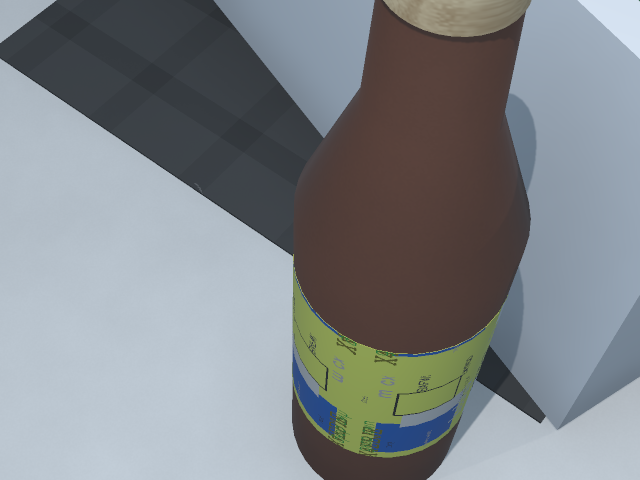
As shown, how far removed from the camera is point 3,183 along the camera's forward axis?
0.419 metres

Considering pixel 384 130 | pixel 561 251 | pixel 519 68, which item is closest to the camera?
pixel 384 130

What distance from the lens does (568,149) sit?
277 millimetres

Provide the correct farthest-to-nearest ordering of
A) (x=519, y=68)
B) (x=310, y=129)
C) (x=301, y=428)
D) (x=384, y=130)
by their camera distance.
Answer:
(x=310, y=129) > (x=301, y=428) > (x=519, y=68) > (x=384, y=130)

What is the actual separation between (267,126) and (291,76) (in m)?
0.024

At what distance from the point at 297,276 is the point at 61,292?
0.527ft

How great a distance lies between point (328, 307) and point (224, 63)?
23.4 cm

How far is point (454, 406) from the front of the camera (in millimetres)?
301

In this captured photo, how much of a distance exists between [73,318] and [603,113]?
22.2 cm

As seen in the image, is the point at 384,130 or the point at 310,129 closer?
the point at 384,130

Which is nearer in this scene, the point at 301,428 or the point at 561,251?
the point at 561,251

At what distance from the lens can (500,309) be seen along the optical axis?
0.858 ft

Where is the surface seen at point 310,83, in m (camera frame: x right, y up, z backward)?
(-0.004, 0.066, -0.420)

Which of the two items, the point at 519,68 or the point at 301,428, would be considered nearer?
the point at 519,68

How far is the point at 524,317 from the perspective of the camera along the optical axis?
0.347 m

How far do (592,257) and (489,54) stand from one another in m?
0.124

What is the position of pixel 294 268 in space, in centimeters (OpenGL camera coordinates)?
(-0.7, -0.8, -26.7)

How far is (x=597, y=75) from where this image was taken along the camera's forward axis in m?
0.251

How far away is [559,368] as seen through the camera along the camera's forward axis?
0.341 m

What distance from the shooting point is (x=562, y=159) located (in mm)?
282

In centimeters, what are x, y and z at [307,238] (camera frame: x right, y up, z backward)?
(-0.3, 0.0, -24.1)

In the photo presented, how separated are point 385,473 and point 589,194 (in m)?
0.118

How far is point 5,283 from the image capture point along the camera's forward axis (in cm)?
39.3
